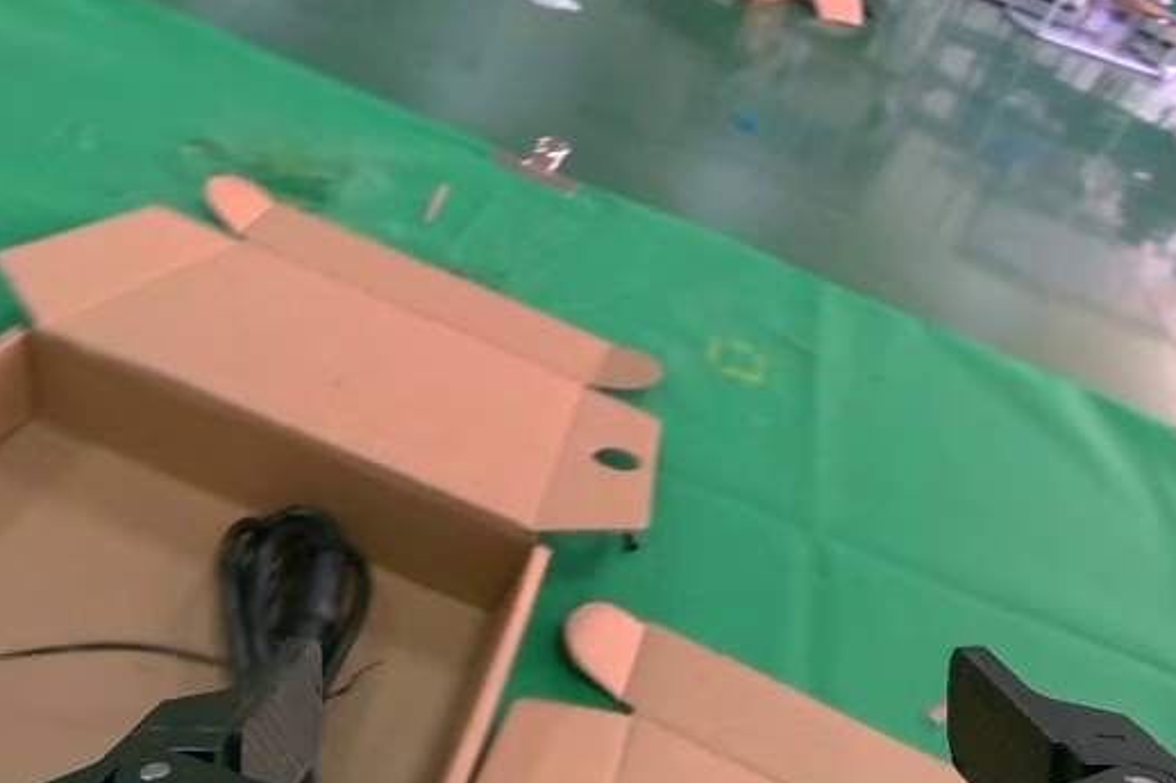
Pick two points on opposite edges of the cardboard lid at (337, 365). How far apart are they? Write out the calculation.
Physical size ~ 32.5 cm
Opposite edges: (38, 242), (649, 493)
Size in pixels = sqrt((649 - 38)**2 + (493 - 242)**2) = 661 px
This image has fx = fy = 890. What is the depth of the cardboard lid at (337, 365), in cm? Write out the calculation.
Depth = focal length * physical size / size in pixels = 890 * 32.5 / 661 = 43.8 cm
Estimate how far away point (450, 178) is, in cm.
68.6
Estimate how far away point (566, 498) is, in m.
0.403
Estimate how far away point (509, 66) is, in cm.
282.9
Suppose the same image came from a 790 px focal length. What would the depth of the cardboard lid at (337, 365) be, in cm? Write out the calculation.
Depth = focal length * physical size / size in pixels = 790 * 32.5 / 661 = 38.8 cm
